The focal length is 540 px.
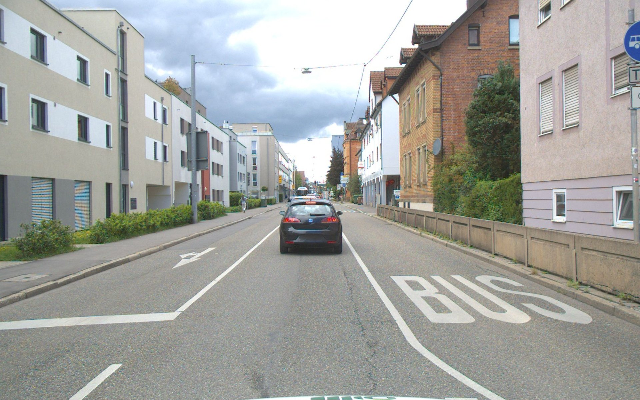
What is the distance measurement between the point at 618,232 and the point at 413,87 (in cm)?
2363

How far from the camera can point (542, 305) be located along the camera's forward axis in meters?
7.90

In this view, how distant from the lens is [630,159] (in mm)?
10593

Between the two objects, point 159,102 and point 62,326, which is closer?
point 62,326

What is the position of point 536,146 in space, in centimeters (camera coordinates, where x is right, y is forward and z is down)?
(591, 1505, -133)

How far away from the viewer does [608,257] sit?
8.22 metres

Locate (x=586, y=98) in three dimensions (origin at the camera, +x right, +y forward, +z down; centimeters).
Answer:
(594, 1221, -213)

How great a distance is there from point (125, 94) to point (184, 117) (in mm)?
14242

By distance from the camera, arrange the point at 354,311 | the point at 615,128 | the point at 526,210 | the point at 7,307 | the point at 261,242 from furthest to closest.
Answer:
the point at 261,242, the point at 526,210, the point at 615,128, the point at 7,307, the point at 354,311

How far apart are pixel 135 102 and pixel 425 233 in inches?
926

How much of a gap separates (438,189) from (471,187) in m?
4.98

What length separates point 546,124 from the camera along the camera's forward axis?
14538 mm

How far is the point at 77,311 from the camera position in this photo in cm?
777

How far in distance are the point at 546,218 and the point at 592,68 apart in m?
4.17

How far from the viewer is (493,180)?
19715 millimetres

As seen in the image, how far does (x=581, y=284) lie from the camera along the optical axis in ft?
28.8

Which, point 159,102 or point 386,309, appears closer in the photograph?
point 386,309

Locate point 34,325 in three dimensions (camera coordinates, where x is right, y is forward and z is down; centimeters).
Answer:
(-381, 706, 161)

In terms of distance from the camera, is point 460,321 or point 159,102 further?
point 159,102

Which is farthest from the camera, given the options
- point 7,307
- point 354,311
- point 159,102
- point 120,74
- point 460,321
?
point 159,102

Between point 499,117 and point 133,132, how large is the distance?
2396 cm

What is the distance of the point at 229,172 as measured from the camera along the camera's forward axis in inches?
2891

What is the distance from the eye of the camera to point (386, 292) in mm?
8798
